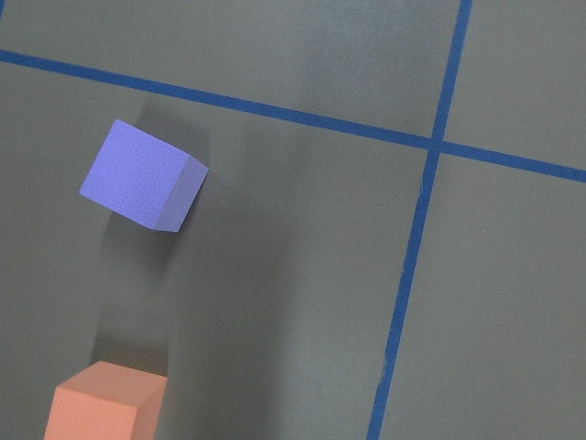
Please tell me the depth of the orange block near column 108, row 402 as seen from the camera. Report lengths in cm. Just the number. 29.6
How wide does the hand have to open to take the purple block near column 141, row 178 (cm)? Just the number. 8.0
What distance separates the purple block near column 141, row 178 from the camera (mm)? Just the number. 305
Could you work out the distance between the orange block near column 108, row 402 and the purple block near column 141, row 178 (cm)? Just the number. 16.0
